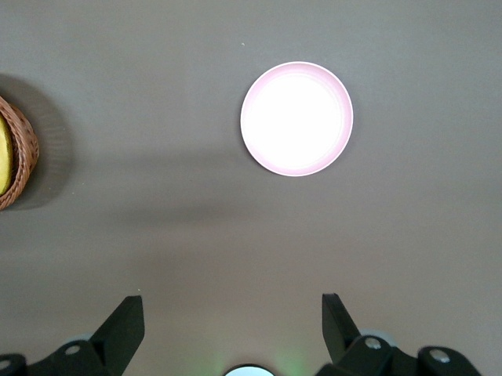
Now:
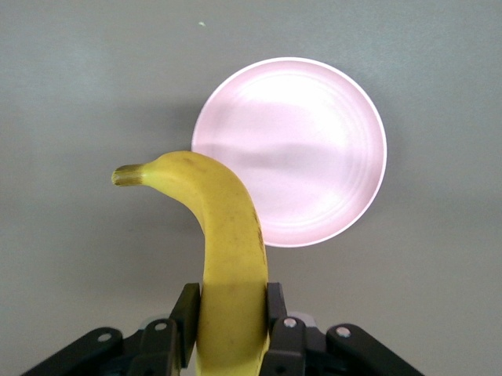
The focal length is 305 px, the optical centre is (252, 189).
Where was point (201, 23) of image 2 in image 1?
[242, 43]
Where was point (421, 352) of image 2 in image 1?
[386, 244]
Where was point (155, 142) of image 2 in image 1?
[212, 118]
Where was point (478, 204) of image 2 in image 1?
[405, 141]
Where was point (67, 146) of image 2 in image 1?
[149, 125]
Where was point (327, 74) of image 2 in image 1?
[317, 70]
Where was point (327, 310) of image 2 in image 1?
[326, 222]
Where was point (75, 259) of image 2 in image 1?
[148, 209]
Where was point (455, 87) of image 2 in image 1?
[384, 75]
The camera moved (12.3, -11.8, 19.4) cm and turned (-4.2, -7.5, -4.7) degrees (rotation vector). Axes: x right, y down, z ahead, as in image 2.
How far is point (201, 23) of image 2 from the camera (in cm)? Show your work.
Same point in image 1: (242, 43)
Lens distortion: small
Without the rotation = (242, 43) rotated by (4.2, 7.5, 4.7) degrees = (296, 15)
Parallax in x = 296 - 201 = 95 px
Pixels from centre = 296 - 252 = 44 px
Depth = (focal length * move right - pixels from centre * move ahead) / parallax = (305 * 12.3 - 44 * 19.4) / 95 = (3751.5 - 853.6) / 95 = 2897.9 / 95 = 30.5 cm
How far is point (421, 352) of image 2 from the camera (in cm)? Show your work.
Same point in image 1: (386, 244)
Lens distortion: small
Without the rotation = (386, 244) rotated by (4.2, 7.5, 4.7) degrees = (430, 237)
Parallax in y = 237 - 352 = -115 px
Pixels from centre = 237 - 189 = 48 px
Depth = (focal length * move down - pixels from centre * move ahead) / parallax = (305 * (-11.8) - 48 * 19.4) / (-115) = (-3599 - 931.2) / (-115) = -4530.2 / (-115) = 39.4 cm
